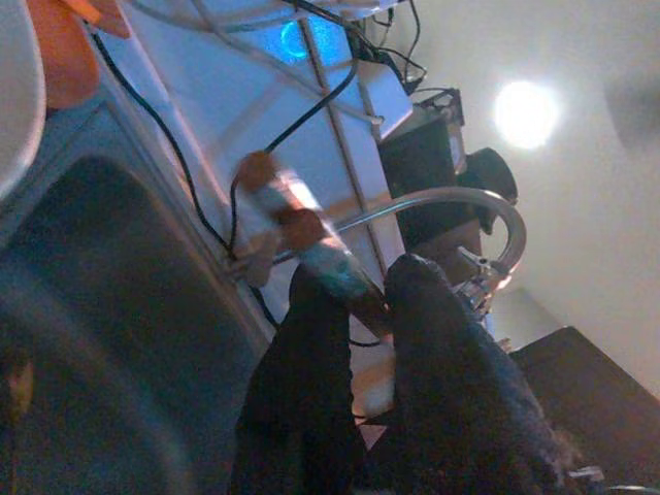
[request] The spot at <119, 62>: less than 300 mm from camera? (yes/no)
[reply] no
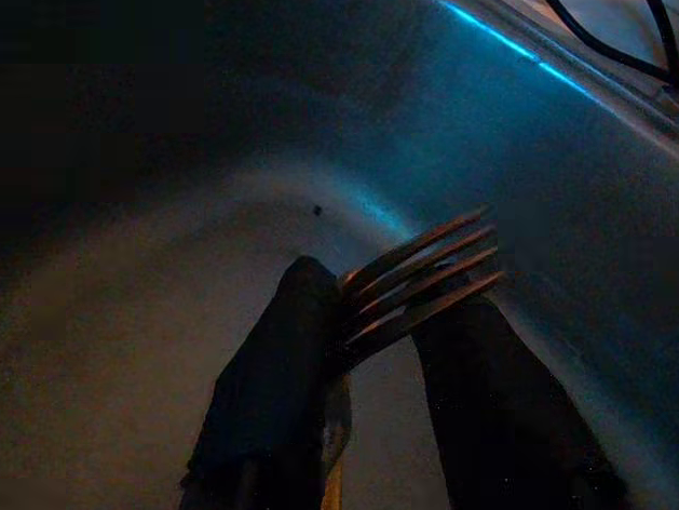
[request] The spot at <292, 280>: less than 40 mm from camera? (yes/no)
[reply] no
